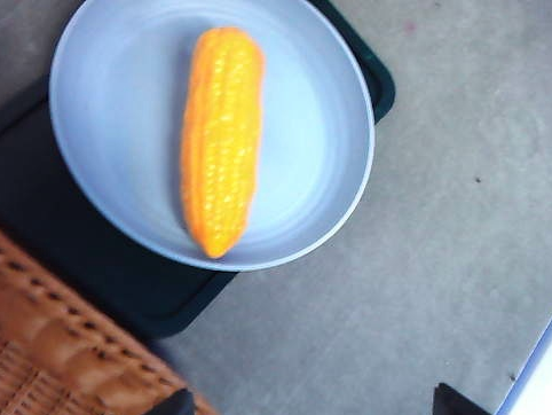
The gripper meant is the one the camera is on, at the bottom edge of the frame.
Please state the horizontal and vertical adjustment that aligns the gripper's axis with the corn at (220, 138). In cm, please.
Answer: left 5.7 cm, up 4.0 cm
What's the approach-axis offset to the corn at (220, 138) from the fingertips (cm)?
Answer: 20.9 cm
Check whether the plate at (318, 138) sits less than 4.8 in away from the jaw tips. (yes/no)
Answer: no
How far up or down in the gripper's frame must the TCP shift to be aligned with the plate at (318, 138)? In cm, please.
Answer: up 3.3 cm
